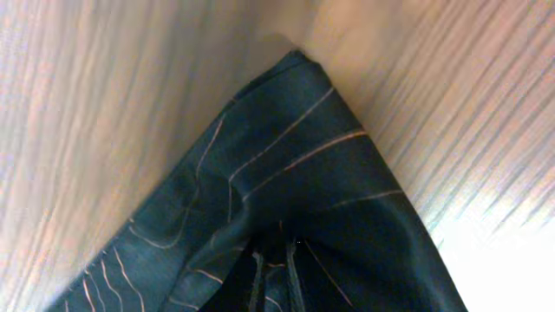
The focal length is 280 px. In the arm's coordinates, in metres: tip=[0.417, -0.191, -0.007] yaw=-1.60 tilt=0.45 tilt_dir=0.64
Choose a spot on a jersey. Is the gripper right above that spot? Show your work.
Jersey: at (294, 173)
Going straight down, the gripper lands at: (275, 256)
Error right in the picture ≈ 0.006 m
Error up in the picture ≈ 0.028 m
Picture right, in the arm's axes = (cos(yaw), sin(yaw)) = (cos(-1.60), sin(-1.60)) = (-0.029, -1.000)
Picture up, in the arm's axes = (-sin(yaw), cos(yaw)) = (1.000, -0.029)
Move = error right × picture right + error up × picture up = 0.006 × (-0.029, -1.000) + 0.028 × (1.000, -0.029) = (0.028, -0.007) m
New position = tip + move = (0.417, -0.191) + (0.028, -0.007) = (0.445, -0.198) m
Distance to move = √(0.028² + (-0.007)²) = 0.029 m
Lined up (within 0.02 m)? 0.029 ≥ 0.02, so no
